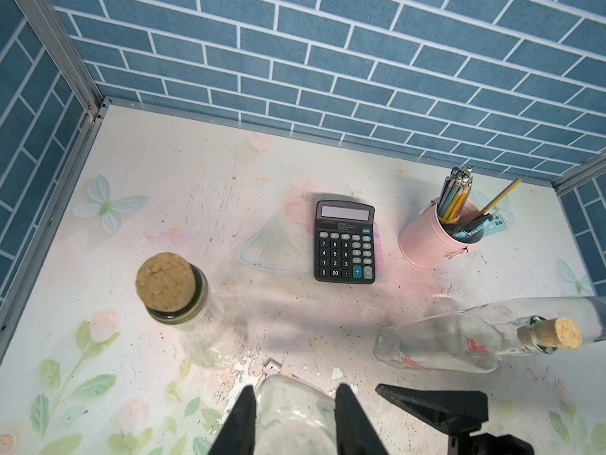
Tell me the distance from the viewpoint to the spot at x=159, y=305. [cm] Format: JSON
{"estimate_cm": 9.9}

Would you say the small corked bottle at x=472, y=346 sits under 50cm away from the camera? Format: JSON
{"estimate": true}

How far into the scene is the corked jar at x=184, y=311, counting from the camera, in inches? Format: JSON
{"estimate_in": 4.3}

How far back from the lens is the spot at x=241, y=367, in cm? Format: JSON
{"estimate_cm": 38.6}

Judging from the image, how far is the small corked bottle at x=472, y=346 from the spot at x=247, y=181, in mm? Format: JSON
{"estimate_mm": 443}

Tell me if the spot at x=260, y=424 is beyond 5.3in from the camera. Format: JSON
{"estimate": true}

